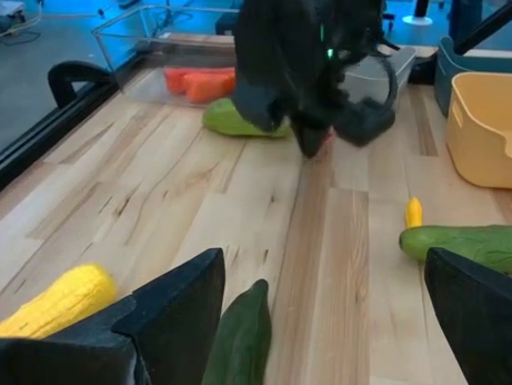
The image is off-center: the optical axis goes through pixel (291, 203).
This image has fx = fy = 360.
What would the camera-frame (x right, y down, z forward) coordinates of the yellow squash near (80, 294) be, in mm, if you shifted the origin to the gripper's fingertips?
(-163, 46, 148)

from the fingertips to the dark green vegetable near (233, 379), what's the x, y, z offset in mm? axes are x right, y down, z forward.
(-46, 89, 111)

